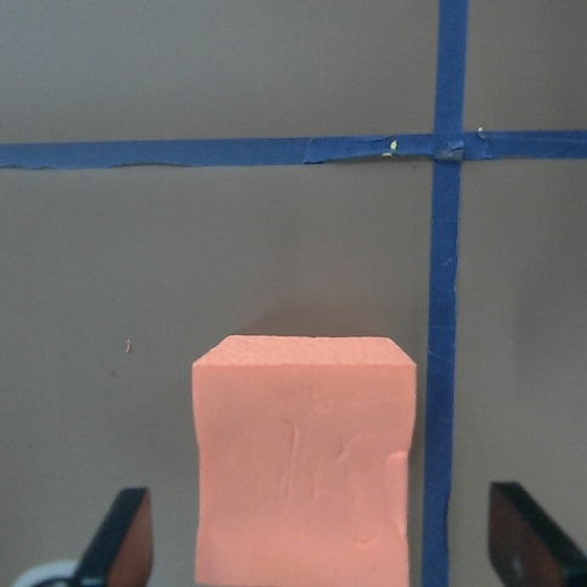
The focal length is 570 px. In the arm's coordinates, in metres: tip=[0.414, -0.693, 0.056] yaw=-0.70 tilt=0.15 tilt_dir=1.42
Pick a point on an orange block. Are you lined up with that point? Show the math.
Orange block: pixel (305, 418)
Going straight down, the gripper lands at: (316, 499)
Gap right in the image ≈ -0.002 m
Gap up in the image ≈ 0.024 m
Image right, in the arm's axes = (cos(yaw), sin(yaw)) = (cos(-0.70), sin(-0.70)) = (0.765, -0.644)
Image up, in the arm's axes = (-sin(yaw), cos(yaw)) = (0.644, 0.765)
Move = gap right × image right + gap up × image up = -0.002 × (0.765, -0.644) + 0.024 × (0.644, 0.765) = (0.014, 0.020) m
Target = tip + move = (0.414, -0.693) + (0.014, 0.020) = (0.428, -0.673) m
Distance to move = √(0.014² + 0.020²) = 0.024 m
Lined up (within 0.02 m)? 0.024 ≥ 0.02, so no
